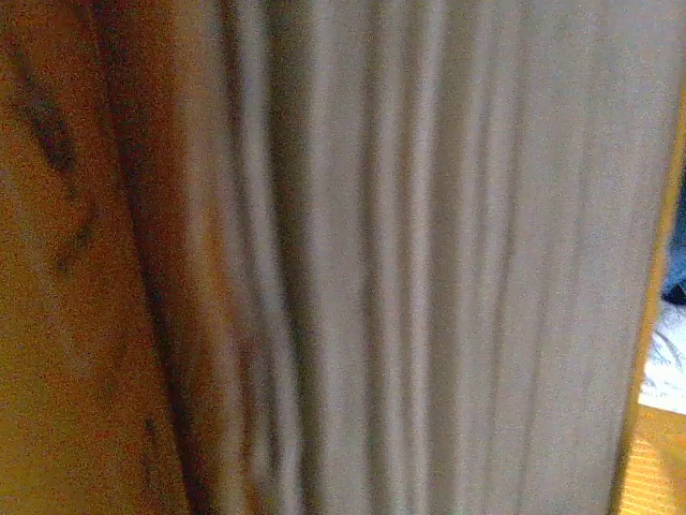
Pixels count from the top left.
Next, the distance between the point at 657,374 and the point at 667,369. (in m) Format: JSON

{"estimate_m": 0.006}

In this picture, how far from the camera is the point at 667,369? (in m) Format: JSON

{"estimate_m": 0.232}

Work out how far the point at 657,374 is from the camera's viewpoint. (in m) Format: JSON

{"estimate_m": 0.236}

